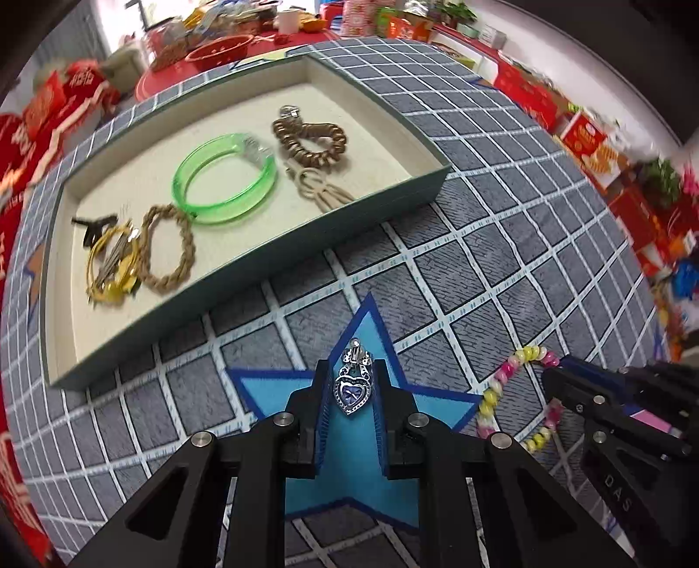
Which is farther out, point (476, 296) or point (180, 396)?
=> Point (476, 296) is further away.
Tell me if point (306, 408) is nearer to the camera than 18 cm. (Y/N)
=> Y.
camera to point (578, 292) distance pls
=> Somewhere near 15.5 cm.
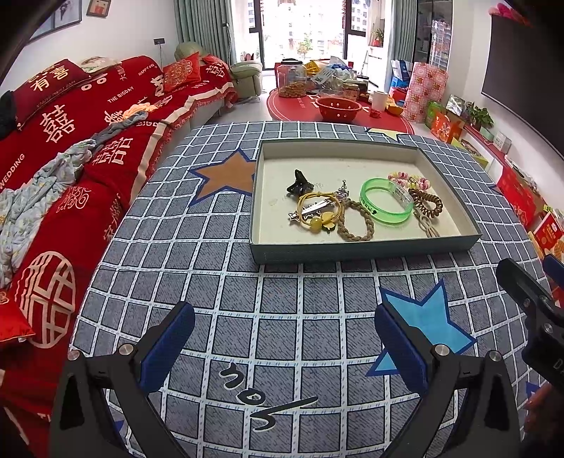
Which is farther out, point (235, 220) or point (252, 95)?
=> Point (252, 95) is further away.
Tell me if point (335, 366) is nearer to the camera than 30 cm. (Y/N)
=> Y.
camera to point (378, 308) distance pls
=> Somewhere near 10.0 cm.
